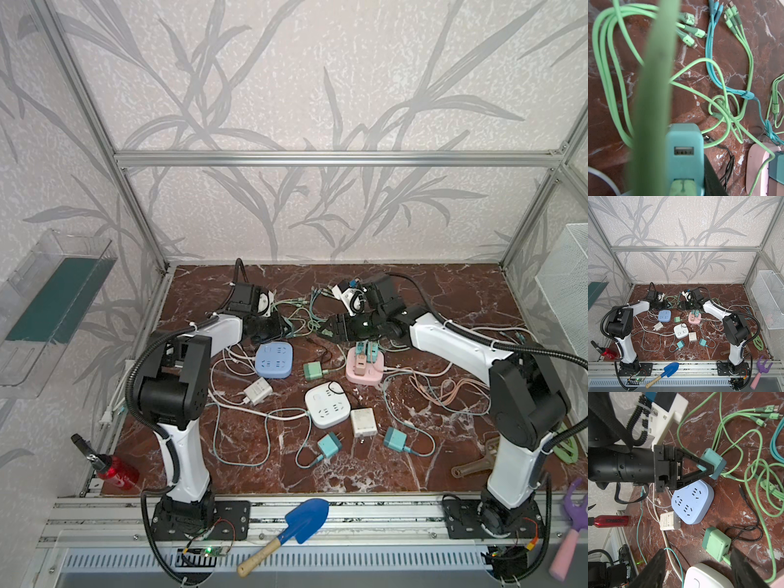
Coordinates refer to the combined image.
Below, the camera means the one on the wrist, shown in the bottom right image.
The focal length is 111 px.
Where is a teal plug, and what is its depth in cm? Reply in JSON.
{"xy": [715, 459], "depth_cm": 20.3}
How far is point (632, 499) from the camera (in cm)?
52.6
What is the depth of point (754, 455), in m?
0.22
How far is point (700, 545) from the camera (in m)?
0.25
